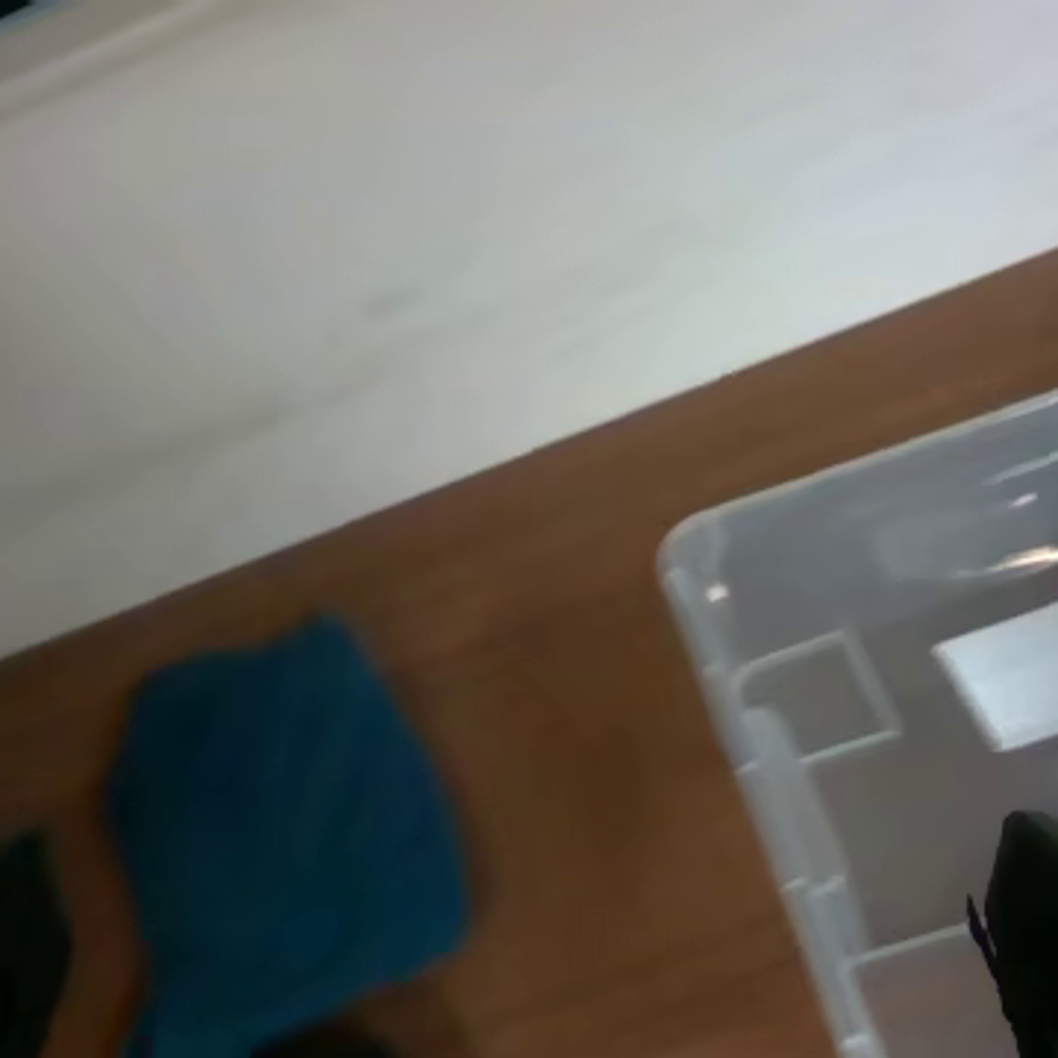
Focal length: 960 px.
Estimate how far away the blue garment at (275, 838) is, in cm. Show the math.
Actual size ≈ 18.9 cm
Edge pixels: (130, 883), (439, 788)
Size in pixels = sqrt((439 - 130)^2 + (883 - 788)^2) = 323 px
Distance = focal length * actual size / size in pixels = 960 * 18.9 / 323 = 56.2 cm
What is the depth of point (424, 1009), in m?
0.507
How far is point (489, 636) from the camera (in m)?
0.647
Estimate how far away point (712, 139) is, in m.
0.598
